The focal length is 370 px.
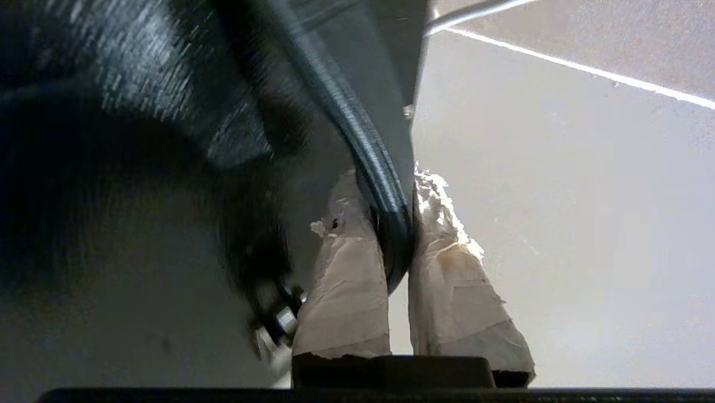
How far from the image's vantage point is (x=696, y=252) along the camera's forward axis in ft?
1.07

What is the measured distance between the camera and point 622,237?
1.133 feet

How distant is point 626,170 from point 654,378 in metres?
0.19

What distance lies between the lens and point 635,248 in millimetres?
341

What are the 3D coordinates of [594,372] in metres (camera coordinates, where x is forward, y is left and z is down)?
(0.339, -0.219, 0.158)

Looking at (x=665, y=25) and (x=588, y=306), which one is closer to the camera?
(x=665, y=25)

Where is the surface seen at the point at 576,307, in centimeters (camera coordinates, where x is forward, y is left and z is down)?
(35.1, -20.8, 10.1)

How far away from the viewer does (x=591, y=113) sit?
1.179ft

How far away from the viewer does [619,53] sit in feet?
1.05

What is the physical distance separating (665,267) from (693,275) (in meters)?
0.02

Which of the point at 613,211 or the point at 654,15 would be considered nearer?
the point at 654,15

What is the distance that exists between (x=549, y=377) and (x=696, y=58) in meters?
0.30

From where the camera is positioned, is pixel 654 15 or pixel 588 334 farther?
pixel 588 334

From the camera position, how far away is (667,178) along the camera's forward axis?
1.112ft

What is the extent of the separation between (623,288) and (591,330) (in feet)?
0.16

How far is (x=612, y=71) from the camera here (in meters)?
0.34

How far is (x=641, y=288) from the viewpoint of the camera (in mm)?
335

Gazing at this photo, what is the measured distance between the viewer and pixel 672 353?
1.051 ft

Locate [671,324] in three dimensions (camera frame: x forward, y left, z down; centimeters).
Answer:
(32.3, -27.6, 10.8)

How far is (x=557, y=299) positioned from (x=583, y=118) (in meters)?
0.18

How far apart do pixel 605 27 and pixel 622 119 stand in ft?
0.31
